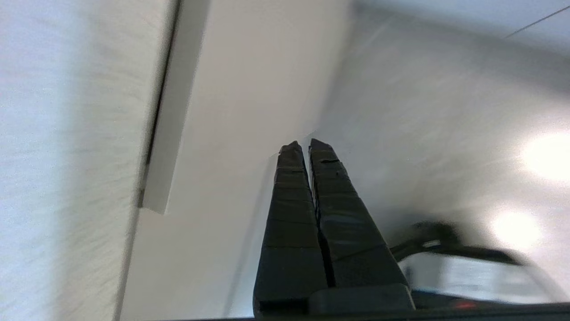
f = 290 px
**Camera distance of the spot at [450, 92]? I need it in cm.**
approximately 79.2 centimeters

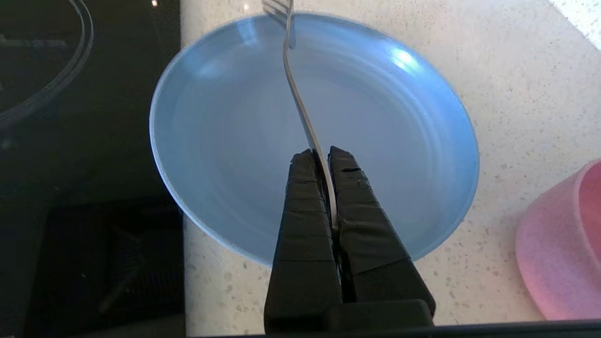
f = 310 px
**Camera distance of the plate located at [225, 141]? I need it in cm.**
approximately 19.2 centimeters

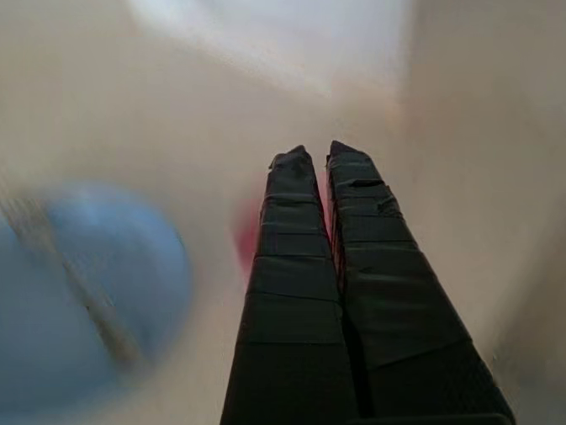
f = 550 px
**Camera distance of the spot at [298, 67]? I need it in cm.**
approximately 53.2 centimeters

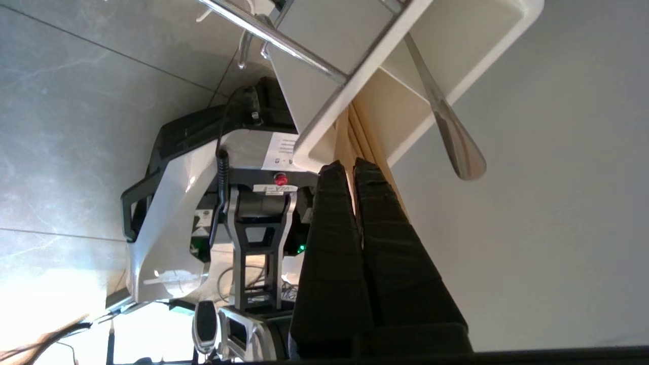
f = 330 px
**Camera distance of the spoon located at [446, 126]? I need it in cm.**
approximately 20.8 centimeters

